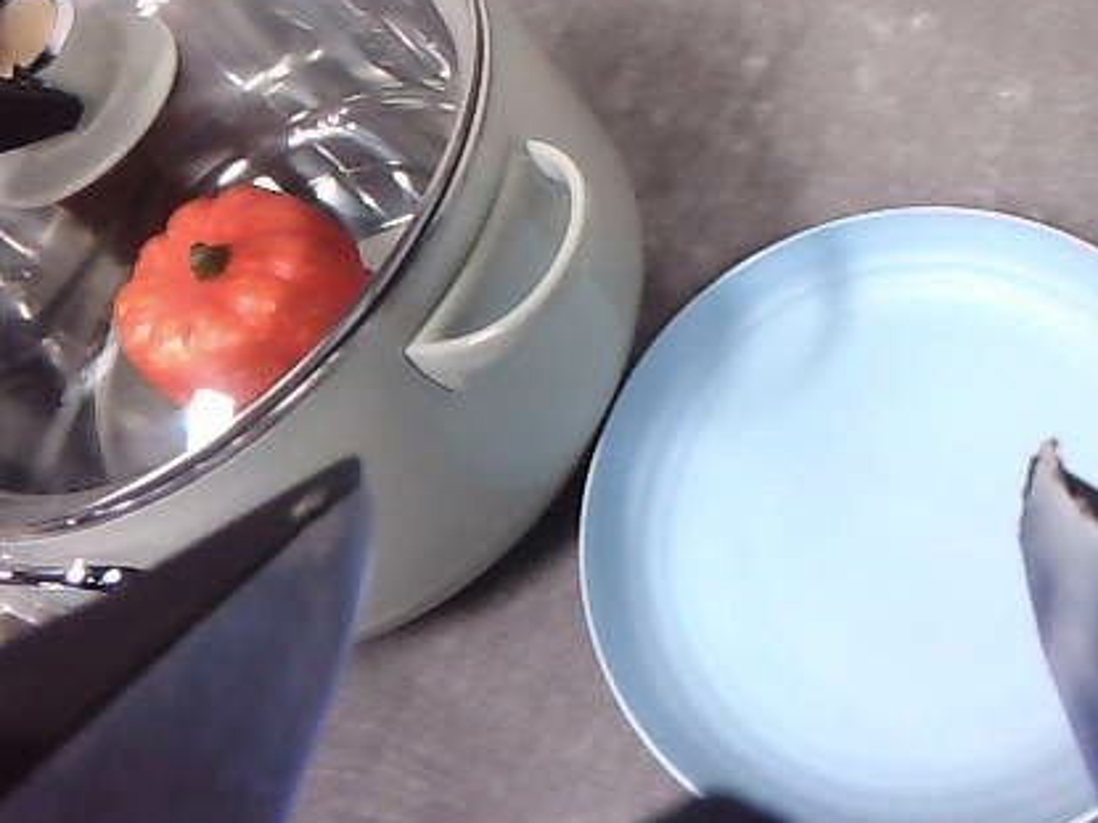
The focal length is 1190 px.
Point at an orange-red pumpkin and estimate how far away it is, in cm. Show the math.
Position in the image: (236, 289)
Edges: (144, 374), (320, 209)
Size in pixels = √((320 - 144)² + (374 - 209)²) = 241 px
Actual size ≈ 7.5 cm
Depth = focal length × actual size / size in pixels = 1190 × 7.5 / 241 = 37.0 cm
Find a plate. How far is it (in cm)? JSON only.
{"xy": [890, 527], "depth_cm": 36.8}
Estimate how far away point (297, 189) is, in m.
0.48
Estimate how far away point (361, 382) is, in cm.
31.4
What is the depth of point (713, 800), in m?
0.33
